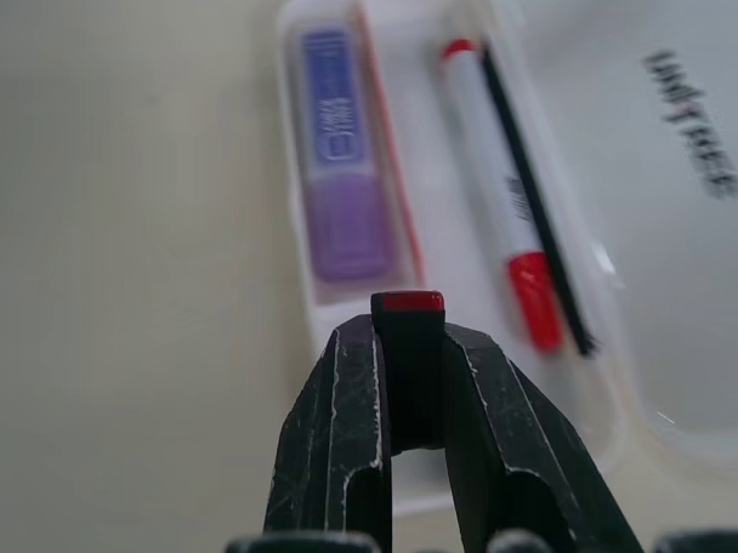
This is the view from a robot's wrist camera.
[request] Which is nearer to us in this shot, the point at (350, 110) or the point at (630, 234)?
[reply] the point at (630, 234)
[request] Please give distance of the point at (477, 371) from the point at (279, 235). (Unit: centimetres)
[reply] 11.4cm
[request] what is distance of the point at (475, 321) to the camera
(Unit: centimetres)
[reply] 15.8cm
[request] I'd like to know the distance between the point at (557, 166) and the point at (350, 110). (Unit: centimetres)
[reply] 8.0cm
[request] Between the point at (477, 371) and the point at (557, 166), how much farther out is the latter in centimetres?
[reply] 9.4cm
